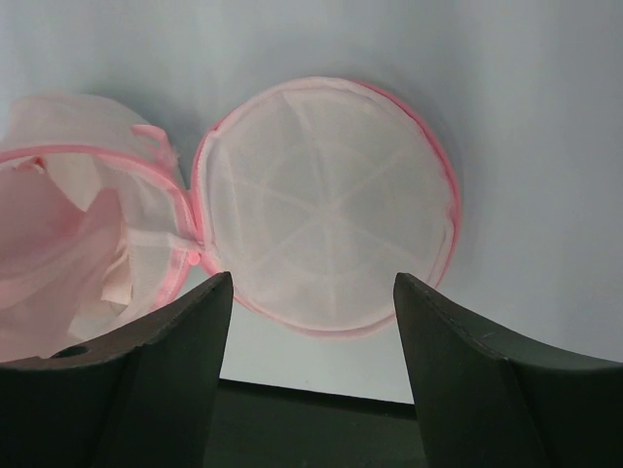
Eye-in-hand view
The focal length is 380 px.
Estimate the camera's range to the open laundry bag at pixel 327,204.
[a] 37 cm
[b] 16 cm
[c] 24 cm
c
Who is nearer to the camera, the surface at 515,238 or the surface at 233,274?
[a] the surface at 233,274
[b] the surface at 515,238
b
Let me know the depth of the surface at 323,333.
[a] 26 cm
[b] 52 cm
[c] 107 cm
a
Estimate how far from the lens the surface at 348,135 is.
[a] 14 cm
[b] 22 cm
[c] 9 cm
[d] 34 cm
b
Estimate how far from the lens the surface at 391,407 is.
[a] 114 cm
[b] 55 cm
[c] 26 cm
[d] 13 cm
c
